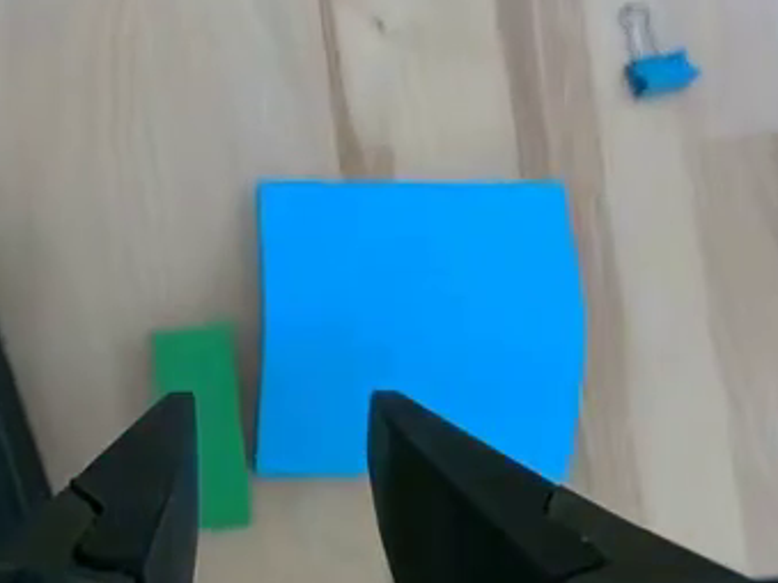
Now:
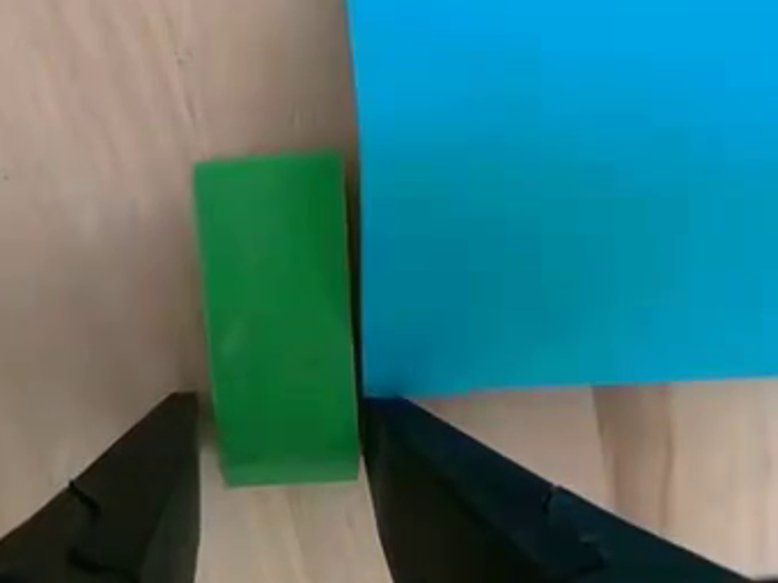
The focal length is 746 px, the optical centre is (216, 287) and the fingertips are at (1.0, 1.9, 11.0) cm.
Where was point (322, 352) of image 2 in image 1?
[226, 448]
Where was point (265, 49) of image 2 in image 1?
[209, 272]
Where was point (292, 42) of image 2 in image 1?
[226, 272]
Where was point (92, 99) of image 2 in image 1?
[113, 281]
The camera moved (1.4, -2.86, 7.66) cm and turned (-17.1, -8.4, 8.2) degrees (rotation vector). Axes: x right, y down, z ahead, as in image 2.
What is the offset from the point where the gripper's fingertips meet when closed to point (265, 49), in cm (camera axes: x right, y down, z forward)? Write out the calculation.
Same point in image 1: (209, 272)
Lens distortion: small
Without the rotation = (209, 272) rotated by (17.1, 8.4, -8.2) degrees = (303, 33)
Shift in x = 303 - 265 = 38 px
Pixels from centre = 303 - 216 = 87 px
Depth = (focal length * move right - pixels from centre * move ahead) / shift = (746 * 1.4 - 87 * 7.66) / 38 = (1044.4 - 666.42) / 38 = 377.98 / 38 = 9.9 cm
Right of the camera = (x - centre x) * depth / focal length = (265 - 216) * 9.9 / 746 = 0.7 cm
Down from the camera = (y - centre y) * depth / focal length = (49 - 287) * 9.9 / 746 = -3.2 cm
Offset = (right, down, depth) - fingertips = (0.7, -3.2, 9.9) - (1.0, 1.9, 11.0) = (-0.3, -5.1, -1.1) cm
Between the fingers? no
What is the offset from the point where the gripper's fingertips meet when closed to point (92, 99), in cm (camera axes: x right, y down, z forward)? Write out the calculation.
Same point in image 1: (113, 281)
Lens distortion: small
Without the rotation = (113, 281) rotated by (17.1, 8.4, -8.2) degrees = (205, 60)
Shift in x = 205 - 92 = 113 px
Pixels from centre = 205 - 216 = -11 px
Depth = (focal length * move right - pixels from centre * move ahead) / shift = (746 * 1.4 - (-11) * 7.66) / 113 = (1044.4 - (-84.26)) / 113 = 1128.66 / 113 = 10.0 cm
Right of the camera = (x - centre x) * depth / focal length = (92 - 216) * 10.0 / 746 = -1.7 cm
Down from the camera = (y - centre y) * depth / focal length = (99 - 287) * 10.0 / 746 = -2.5 cm
Offset = (right, down, depth) - fingertips = (-1.7, -2.5, 10.0) - (1.0, 1.9, 11.0) = (-2.7, -4.4, -1.0) cm
Between the fingers? no
